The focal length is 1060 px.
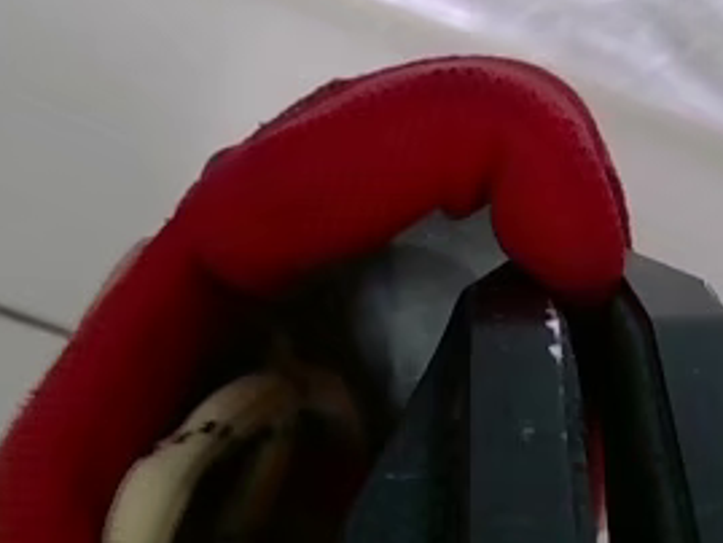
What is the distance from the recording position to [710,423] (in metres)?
0.067

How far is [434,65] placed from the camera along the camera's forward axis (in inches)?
3.54

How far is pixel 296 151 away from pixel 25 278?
0.142 m

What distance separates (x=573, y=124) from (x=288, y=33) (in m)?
0.170

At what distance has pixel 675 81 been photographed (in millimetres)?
267

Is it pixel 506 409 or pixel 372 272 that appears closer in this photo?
pixel 506 409

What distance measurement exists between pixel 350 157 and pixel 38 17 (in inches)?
6.60

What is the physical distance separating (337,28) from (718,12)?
0.108 m

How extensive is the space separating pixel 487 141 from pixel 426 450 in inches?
1.03

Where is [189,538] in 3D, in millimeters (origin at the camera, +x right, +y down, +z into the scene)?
(-15, 23, 96)

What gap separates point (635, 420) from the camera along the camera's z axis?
72 mm

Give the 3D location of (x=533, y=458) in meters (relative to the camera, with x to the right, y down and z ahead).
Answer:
(0.011, 0.011, 0.066)

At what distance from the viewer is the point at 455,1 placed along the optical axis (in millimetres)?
258

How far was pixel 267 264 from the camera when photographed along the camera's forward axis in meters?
0.096

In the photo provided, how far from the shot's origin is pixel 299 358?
0.105m

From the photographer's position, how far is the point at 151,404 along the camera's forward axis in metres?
0.098

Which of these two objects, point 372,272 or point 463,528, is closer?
point 463,528

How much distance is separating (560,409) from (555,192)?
0.021 meters

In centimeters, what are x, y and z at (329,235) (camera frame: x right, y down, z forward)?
(-0.3, -0.3, 9.3)

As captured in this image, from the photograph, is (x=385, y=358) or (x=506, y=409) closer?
(x=506, y=409)

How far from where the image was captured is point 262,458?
0.325 feet
